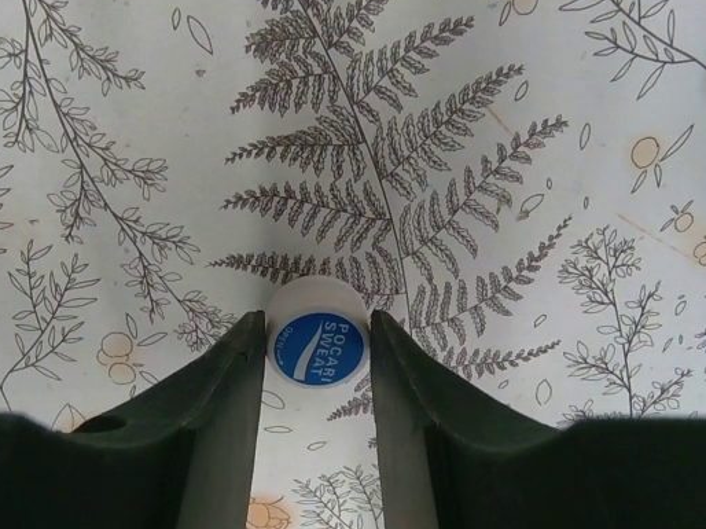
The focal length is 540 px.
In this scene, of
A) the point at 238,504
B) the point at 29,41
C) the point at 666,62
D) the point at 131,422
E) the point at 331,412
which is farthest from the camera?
the point at 331,412

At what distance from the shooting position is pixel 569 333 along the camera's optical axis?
0.176 meters

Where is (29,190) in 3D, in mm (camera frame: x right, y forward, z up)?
(-83, 133, 19)

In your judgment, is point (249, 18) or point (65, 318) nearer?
point (249, 18)

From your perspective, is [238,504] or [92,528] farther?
[238,504]

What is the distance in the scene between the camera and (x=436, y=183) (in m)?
0.147

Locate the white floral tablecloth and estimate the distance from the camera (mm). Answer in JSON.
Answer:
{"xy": [88, 122], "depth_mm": 128}

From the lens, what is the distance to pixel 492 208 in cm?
15.3

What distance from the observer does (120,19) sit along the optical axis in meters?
0.119

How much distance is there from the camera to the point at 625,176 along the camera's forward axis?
0.504 ft

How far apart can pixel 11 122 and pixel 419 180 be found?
0.341ft

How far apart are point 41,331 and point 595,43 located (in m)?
0.169

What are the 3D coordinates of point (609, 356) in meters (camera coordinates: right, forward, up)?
(0.084, 0.183, -0.030)

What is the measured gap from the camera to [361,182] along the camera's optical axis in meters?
0.144

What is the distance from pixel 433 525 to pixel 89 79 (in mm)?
119

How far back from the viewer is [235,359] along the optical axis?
4.09 inches

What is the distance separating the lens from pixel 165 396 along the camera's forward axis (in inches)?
3.33

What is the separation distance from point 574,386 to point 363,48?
13.1cm
